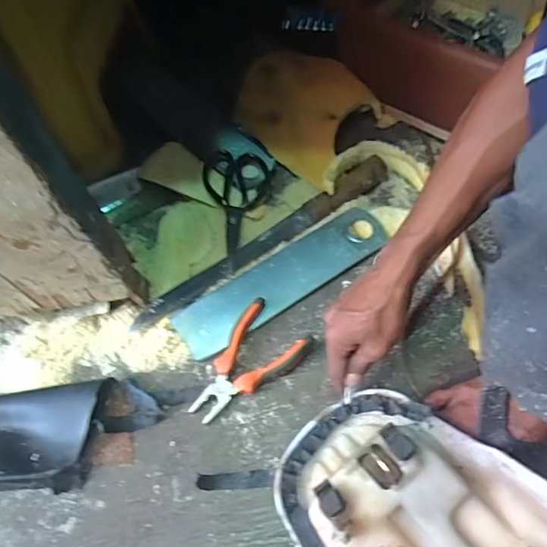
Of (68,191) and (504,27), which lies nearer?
(68,191)

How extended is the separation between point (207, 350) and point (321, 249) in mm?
203

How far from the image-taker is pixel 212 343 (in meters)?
0.572

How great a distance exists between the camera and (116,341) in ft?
1.913

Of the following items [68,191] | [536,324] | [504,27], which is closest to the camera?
[536,324]

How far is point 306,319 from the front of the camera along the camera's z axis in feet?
1.916

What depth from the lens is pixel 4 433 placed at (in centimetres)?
49.8

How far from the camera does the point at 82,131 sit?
0.684m

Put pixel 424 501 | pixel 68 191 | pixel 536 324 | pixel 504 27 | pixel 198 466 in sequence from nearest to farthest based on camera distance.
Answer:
pixel 536 324
pixel 424 501
pixel 68 191
pixel 198 466
pixel 504 27

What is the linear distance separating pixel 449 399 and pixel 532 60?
32.0 centimetres

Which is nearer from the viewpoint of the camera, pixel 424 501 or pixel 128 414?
pixel 424 501

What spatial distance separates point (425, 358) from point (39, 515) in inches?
18.17

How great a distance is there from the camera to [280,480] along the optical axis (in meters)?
0.461

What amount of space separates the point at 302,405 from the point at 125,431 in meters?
0.202

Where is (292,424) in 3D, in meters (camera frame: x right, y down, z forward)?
(0.022, 0.173, 0.512)

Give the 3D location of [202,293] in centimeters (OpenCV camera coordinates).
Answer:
(-9.1, 2.8, 60.6)

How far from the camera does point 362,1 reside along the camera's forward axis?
784 millimetres

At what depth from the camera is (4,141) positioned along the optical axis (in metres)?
0.360

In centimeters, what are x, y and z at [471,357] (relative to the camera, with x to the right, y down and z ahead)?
(23.5, 10.1, 53.5)

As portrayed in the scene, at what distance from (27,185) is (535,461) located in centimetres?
56.2

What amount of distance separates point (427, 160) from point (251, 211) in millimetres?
273

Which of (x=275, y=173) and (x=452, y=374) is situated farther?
(x=275, y=173)

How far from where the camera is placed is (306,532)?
0.436 meters
